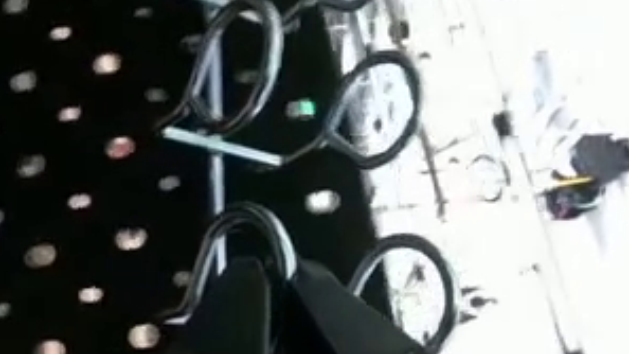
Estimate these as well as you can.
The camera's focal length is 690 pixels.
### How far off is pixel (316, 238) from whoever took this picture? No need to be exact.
It's roughly 18 cm from the lens.

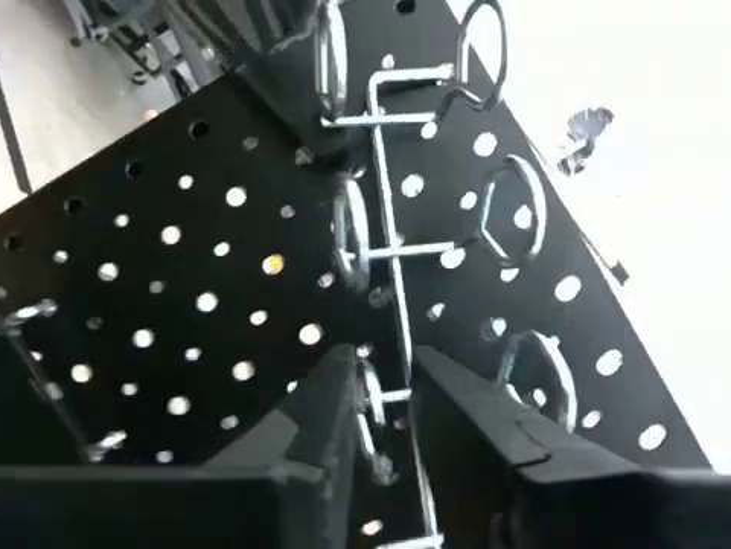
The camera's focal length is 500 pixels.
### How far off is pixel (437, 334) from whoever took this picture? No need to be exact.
It's roughly 15 cm from the lens.

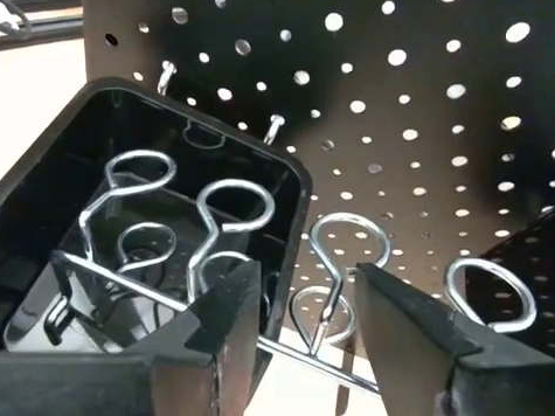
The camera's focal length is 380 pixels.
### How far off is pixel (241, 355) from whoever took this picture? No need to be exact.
It's roughly 7 cm from the lens.

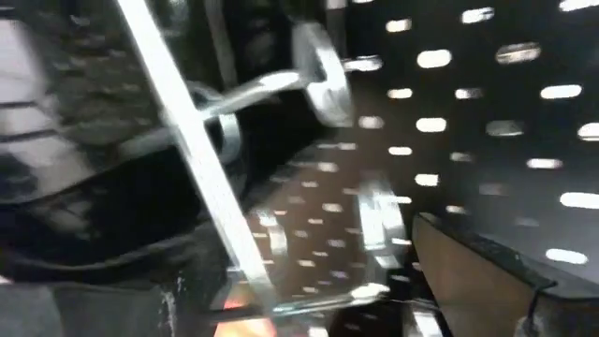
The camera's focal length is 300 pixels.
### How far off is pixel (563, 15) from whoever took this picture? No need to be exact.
It's roughly 7 cm from the lens.

